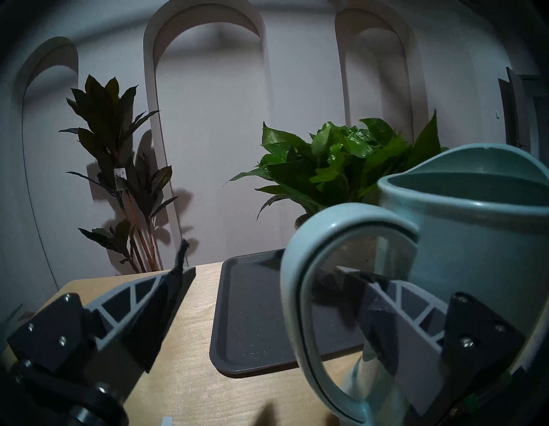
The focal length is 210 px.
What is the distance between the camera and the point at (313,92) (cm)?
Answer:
138.8 centimeters
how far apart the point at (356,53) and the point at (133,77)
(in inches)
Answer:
68.9 inches
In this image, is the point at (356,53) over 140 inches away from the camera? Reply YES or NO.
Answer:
NO
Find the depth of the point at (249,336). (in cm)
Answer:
27.0 centimeters
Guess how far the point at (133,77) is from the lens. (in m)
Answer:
1.179 meters
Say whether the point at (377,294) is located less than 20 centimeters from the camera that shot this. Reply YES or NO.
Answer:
YES
